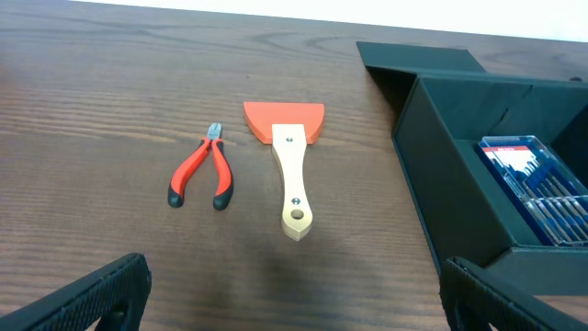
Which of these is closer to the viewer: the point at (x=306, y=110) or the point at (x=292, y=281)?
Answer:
point at (x=292, y=281)
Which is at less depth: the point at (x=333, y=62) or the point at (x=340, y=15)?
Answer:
point at (x=333, y=62)
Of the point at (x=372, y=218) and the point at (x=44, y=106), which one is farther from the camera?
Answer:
point at (x=44, y=106)
